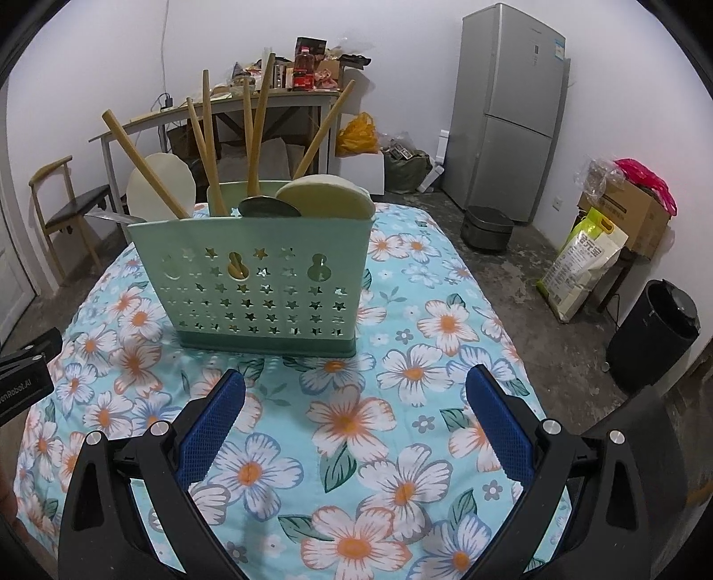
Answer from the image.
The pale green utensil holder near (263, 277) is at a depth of 18.9 cm.
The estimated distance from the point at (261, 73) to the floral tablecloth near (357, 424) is 155.3 cm.
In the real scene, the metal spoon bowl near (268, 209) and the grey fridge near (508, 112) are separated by 190.4 cm, point to point.
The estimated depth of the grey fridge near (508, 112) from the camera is 126.4 cm.
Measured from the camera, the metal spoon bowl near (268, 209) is 14.9 cm away.
